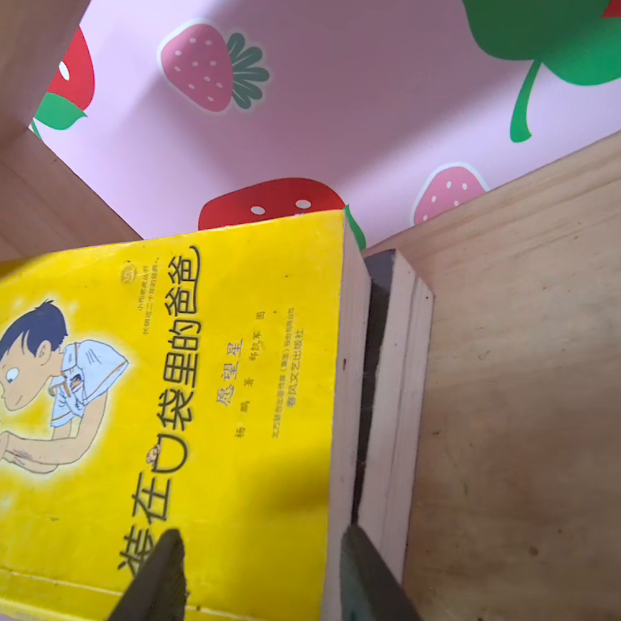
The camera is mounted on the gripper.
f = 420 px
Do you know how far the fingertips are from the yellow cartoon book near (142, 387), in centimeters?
8.0
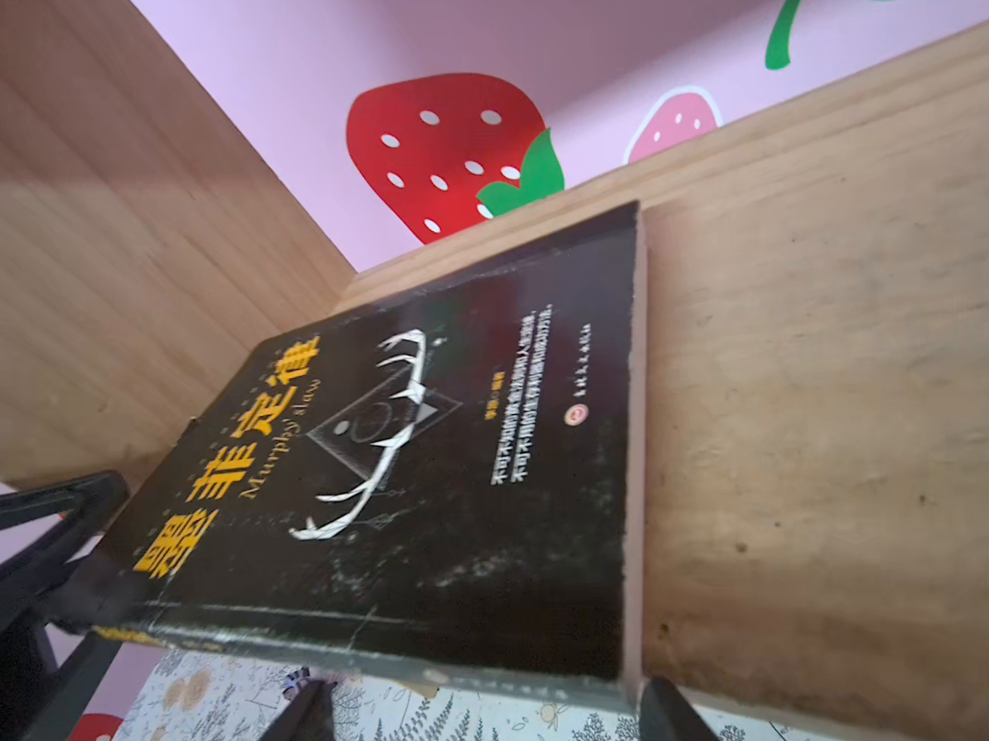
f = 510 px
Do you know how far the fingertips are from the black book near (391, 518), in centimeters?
5.6
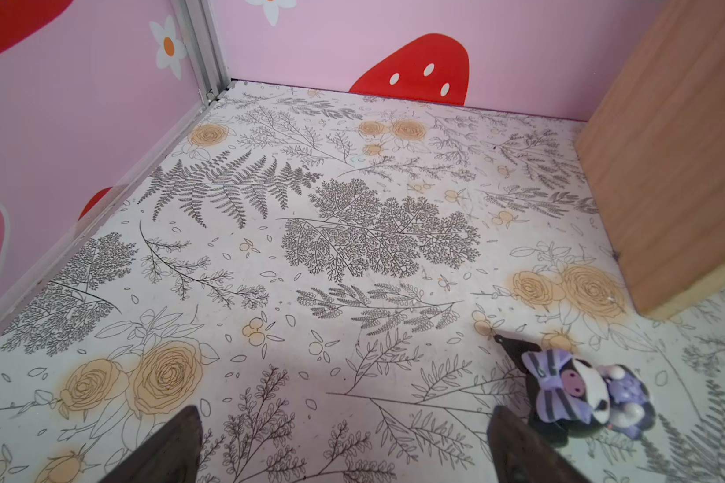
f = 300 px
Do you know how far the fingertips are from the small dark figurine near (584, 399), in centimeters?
11.7
